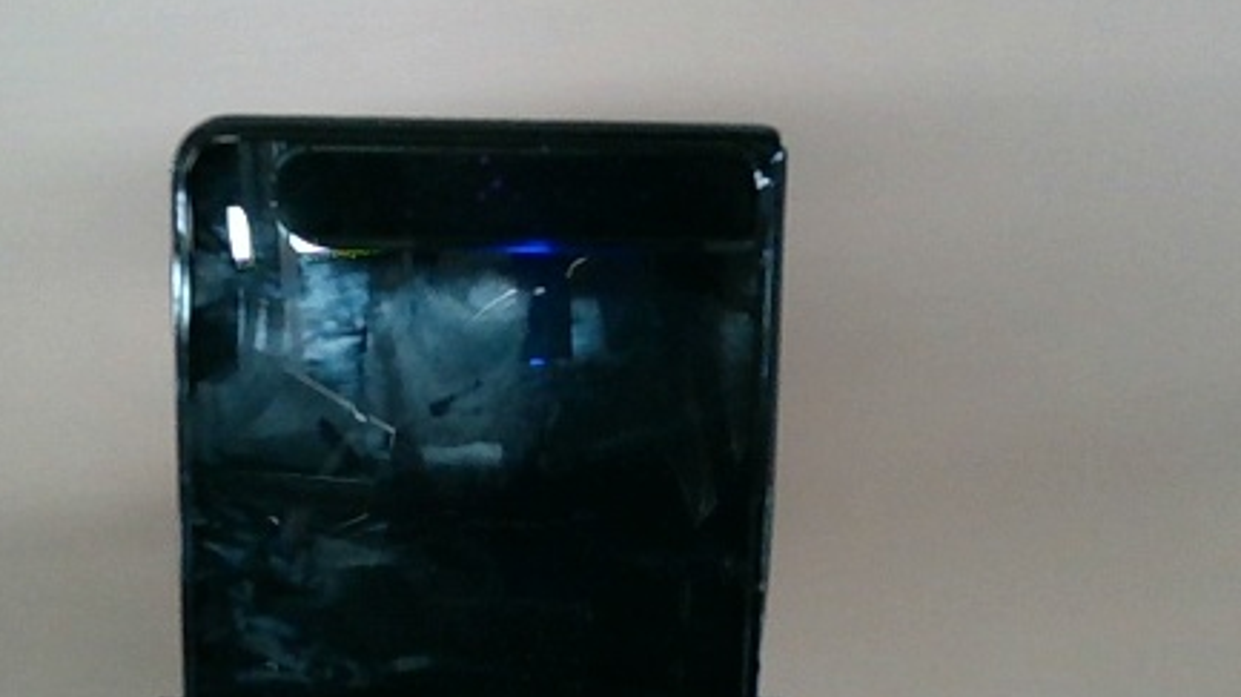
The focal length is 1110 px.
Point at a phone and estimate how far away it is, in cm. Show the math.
Location: (477, 351)
Edges: (184, 557), (763, 557)
Size in pixels = 763 - 184 = 579 px
True size ≈ 7.2 cm
Distance = focal length × true size / size in pixels = 1110 × 7.2 / 579 = 13.8 cm
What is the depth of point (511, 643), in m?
0.14
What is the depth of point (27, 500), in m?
0.30
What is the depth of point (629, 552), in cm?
13.8
